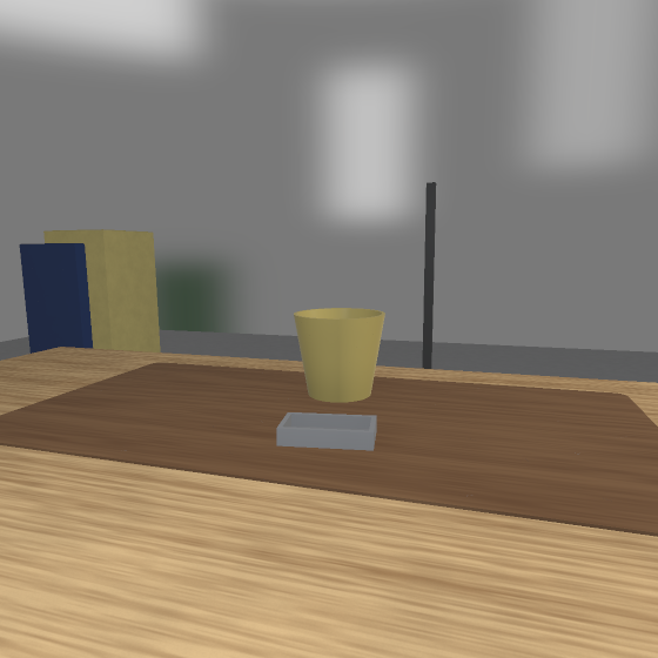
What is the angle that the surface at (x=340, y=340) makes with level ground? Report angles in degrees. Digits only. 81
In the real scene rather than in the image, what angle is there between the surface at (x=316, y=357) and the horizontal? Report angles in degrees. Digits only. 80
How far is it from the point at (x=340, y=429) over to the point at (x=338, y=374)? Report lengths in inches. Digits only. 4
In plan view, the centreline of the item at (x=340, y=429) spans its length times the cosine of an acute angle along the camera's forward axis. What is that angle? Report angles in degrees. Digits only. 82
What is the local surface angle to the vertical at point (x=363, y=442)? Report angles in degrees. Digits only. 0
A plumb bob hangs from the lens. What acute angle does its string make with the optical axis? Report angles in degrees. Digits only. 81
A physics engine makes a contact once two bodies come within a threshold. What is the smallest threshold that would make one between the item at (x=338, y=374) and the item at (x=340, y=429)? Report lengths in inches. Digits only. 3
